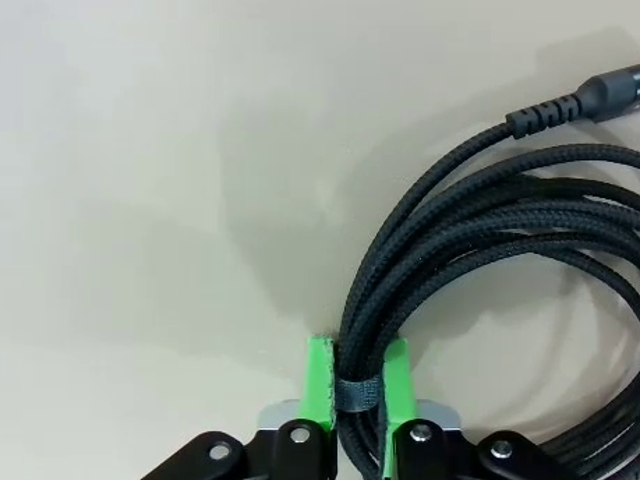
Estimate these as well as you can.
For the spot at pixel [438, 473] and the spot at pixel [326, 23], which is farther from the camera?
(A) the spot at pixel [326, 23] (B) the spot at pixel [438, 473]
(A) the spot at pixel [326, 23]

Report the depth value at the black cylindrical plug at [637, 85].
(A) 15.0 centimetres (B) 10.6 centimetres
(B) 10.6 centimetres

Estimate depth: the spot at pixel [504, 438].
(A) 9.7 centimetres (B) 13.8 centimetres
(A) 9.7 centimetres

